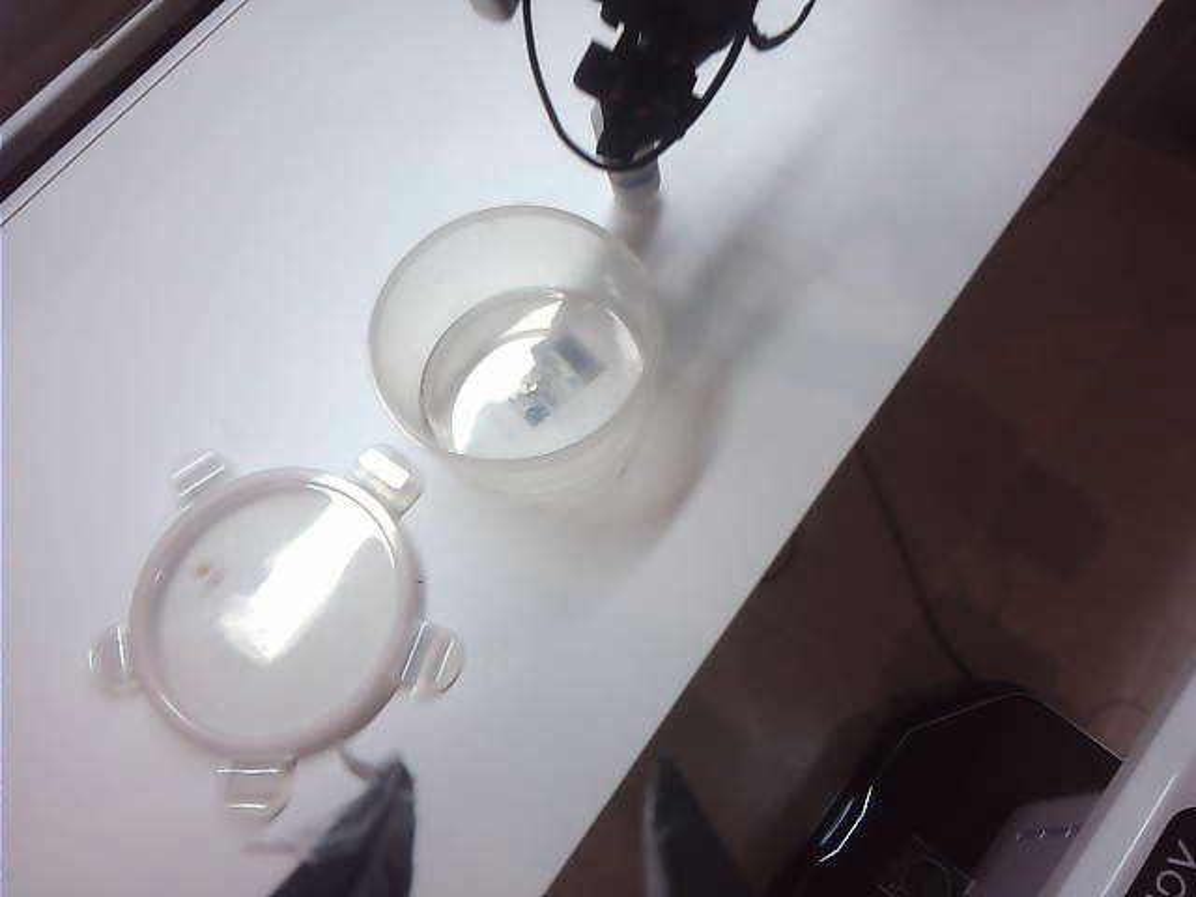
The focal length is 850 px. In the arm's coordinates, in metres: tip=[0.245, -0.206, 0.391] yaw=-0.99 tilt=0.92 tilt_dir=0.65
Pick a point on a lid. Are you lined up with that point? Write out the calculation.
Lid: pixel (275, 630)
Where the gripper would land if lowered vertically: (655, 817)
Error right in the picture ≈ -0.210 m
Error up in the picture ≈ 0.091 m
Picture right, in the arm's axes = (cos(yaw), sin(yaw)) = (cos(-0.99), sin(-0.99)) = (0.549, -0.836)
Picture up, in the arm's axes = (-sin(yaw), cos(yaw)) = (0.836, 0.549)
Move = error right × picture right + error up × picture up = -0.210 × (0.549, -0.836) + 0.091 × (0.836, 0.549) = (-0.039, 0.226) m
Target = tip + move = (0.245, -0.206) + (-0.039, 0.226) = (0.206, 0.020) m
Distance to move = √((-0.039)² + 0.226²) = 0.229 m
Lined up (within 0.02 m)? 0.229 ≥ 0.02, so no
